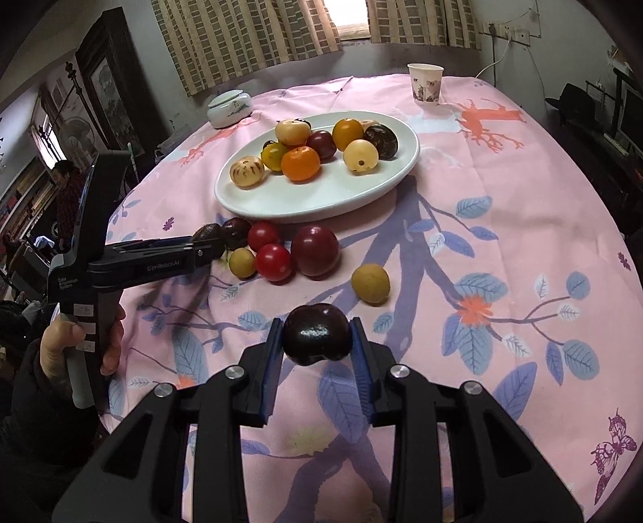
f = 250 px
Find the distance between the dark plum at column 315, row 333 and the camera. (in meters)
0.105
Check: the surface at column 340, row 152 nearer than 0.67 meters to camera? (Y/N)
Y
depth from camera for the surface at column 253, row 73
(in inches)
39.5
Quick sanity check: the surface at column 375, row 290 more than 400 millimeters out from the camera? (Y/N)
N
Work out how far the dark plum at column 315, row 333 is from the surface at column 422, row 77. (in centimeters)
48.3
